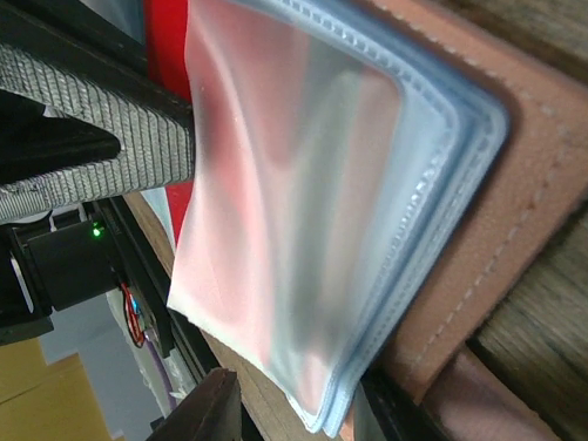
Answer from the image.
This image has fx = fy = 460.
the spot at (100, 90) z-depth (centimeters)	8
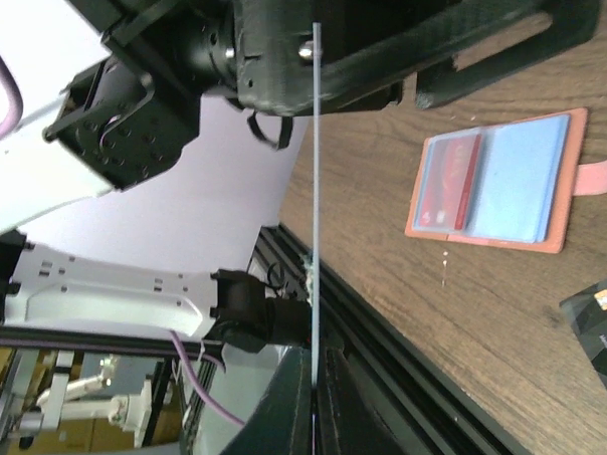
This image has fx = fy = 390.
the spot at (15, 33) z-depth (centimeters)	55
